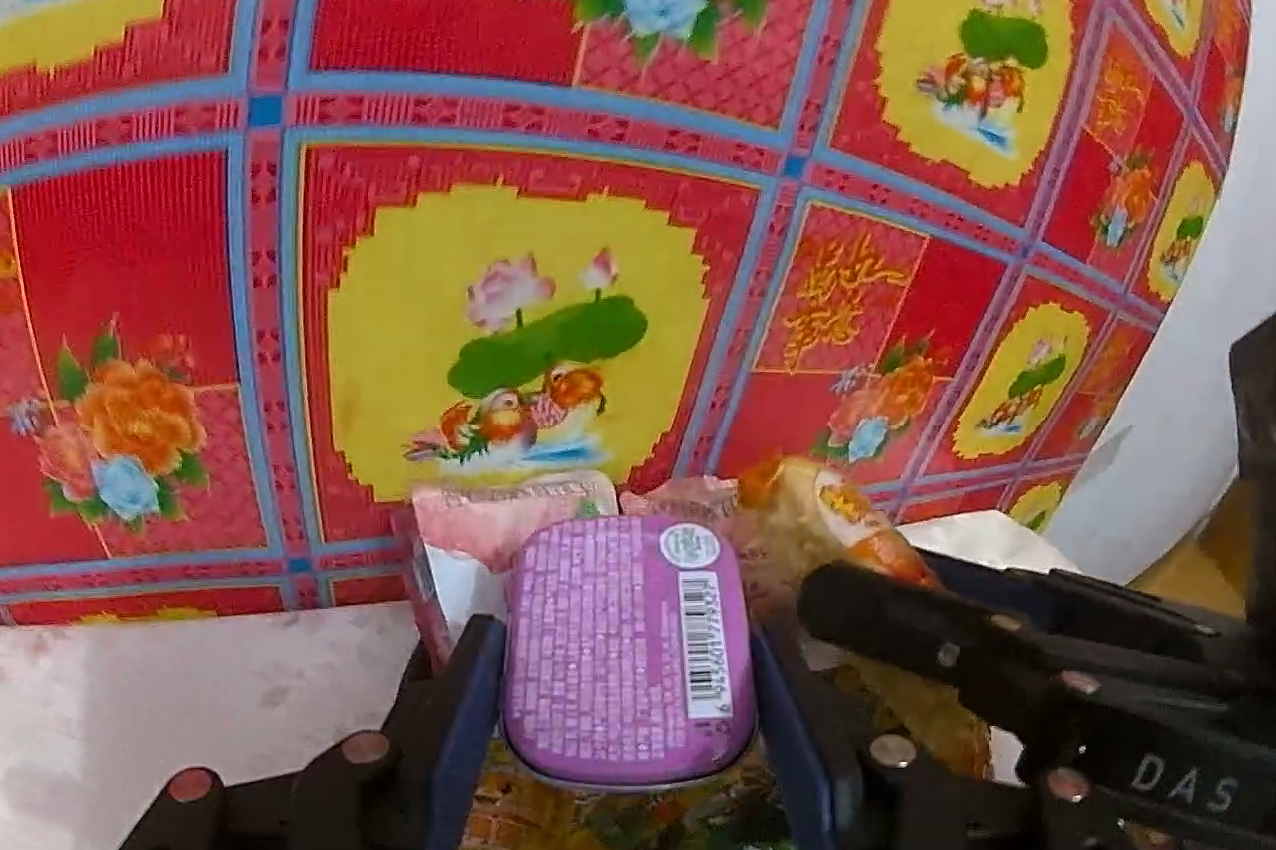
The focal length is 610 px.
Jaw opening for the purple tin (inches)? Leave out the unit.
1.8

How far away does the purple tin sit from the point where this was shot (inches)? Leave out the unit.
4.1

